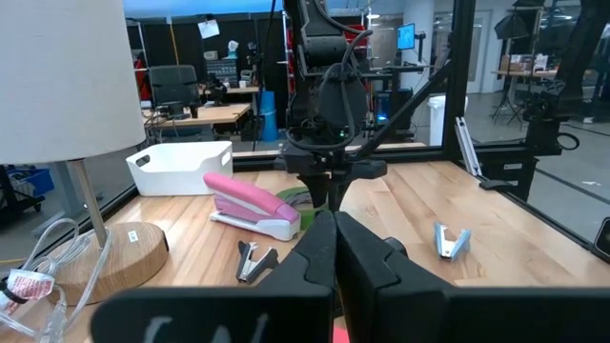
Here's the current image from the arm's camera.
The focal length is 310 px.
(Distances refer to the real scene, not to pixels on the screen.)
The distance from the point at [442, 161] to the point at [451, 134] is 6.8 cm.
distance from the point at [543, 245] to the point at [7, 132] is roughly 62.2 cm
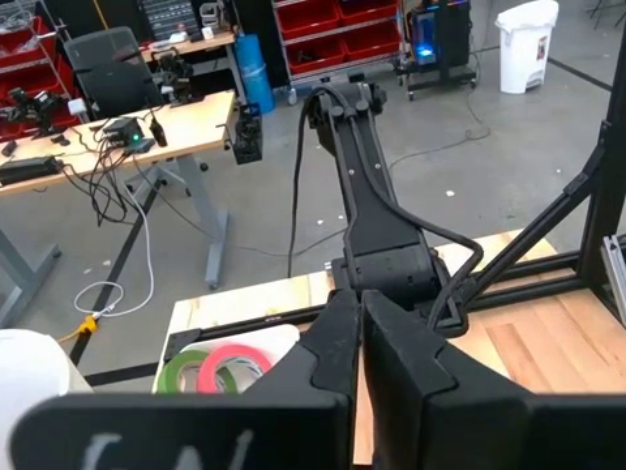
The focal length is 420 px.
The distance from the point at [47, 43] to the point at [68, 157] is 229.3 cm.
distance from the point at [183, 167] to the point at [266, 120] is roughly 223.2 cm
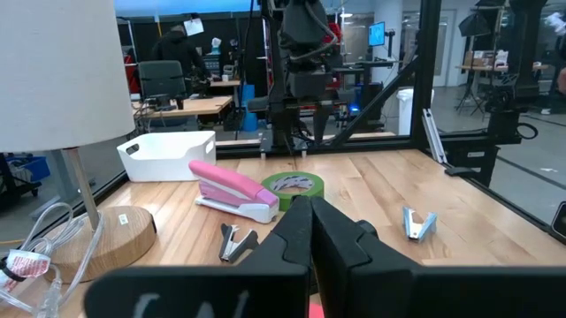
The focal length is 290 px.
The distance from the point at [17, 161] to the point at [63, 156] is 59.7 cm.
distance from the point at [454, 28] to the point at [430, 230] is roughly 599.3 cm
